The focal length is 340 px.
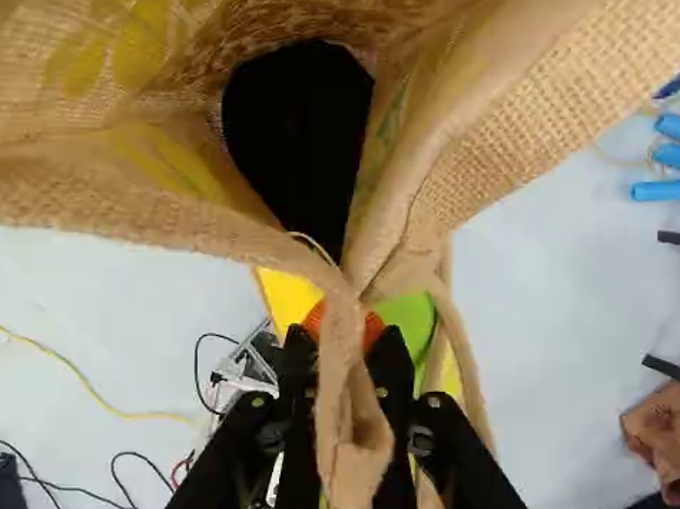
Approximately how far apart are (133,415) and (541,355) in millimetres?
1567

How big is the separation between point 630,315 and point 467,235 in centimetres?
60.1

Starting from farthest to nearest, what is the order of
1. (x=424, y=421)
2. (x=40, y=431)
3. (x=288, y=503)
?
(x=40, y=431) > (x=424, y=421) > (x=288, y=503)

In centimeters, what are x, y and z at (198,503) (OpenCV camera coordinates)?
(-3.9, 6.9, 9.4)

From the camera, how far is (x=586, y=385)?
1.165m

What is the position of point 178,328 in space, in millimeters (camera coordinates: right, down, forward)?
(-607, 279, 1302)

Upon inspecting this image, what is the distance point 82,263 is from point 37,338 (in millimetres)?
372

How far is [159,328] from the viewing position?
1.307m

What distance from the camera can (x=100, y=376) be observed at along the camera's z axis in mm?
1360

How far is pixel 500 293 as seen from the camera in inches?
44.93

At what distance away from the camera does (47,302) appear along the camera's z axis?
4.310 ft

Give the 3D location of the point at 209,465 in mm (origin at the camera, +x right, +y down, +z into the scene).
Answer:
(-40, 65, 106)

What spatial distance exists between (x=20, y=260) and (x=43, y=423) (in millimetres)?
685

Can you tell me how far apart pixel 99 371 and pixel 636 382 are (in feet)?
6.476

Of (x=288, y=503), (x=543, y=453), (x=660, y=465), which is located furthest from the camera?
(x=543, y=453)

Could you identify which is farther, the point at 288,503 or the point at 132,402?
the point at 132,402

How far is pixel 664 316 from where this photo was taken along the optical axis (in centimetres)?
109.2

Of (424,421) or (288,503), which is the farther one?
(424,421)

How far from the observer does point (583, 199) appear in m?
1.058

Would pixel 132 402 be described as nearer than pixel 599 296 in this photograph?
No

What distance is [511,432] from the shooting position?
4.017 ft

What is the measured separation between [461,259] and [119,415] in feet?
4.787

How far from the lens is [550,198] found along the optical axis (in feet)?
3.506
